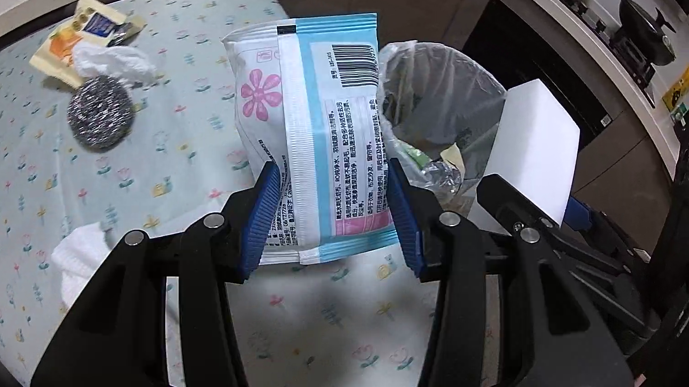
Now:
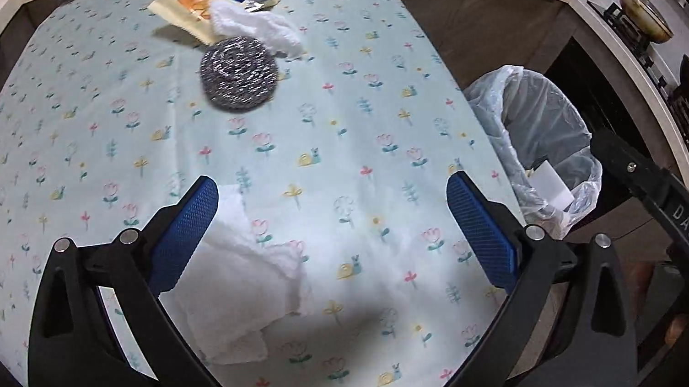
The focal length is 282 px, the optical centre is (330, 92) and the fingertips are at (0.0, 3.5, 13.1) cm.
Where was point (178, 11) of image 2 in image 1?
[52, 60]
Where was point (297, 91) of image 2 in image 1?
[153, 120]
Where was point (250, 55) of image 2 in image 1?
[101, 95]
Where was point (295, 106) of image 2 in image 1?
[150, 136]
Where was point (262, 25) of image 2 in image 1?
[112, 61]
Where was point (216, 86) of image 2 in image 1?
[78, 131]
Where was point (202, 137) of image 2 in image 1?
[79, 180]
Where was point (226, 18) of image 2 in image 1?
[84, 61]
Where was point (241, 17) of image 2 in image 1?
[94, 57]
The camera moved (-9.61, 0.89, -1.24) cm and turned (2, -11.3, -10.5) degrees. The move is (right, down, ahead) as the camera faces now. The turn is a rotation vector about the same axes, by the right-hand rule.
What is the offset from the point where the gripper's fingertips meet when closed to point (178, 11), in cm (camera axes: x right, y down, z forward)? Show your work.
In image 1: (52, 60)
Lens distortion: too large to triangulate
Depth by eye ≈ 27.9 cm
Right of the camera ≈ -17.3 cm
Down from the camera ≈ -9.3 cm
From the fingertips = (right, down, depth) − fingertips = (-17.3, -9.3, 27.9) − (0.0, 3.5, 13.1) = (-17.3, -12.8, 14.8) cm
Between the fingers? no
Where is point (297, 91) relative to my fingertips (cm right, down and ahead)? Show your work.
In image 1: (153, 120)
Lens distortion: too large to triangulate
Depth by eye ≈ 27.9 cm
Right of the camera = (x − centre x) × depth / focal length = (297 − 330) × 27.9 / 282 = -3.3 cm
Down from the camera = (y − centre y) × depth / focal length = (91 − 92) × 27.9 / 282 = -0.1 cm
From the fingertips = (right, down, depth) − fingertips = (-3.3, -0.1, 27.9) − (0.0, 3.5, 13.1) = (-3.3, -3.6, 14.8) cm
Between the fingers? no
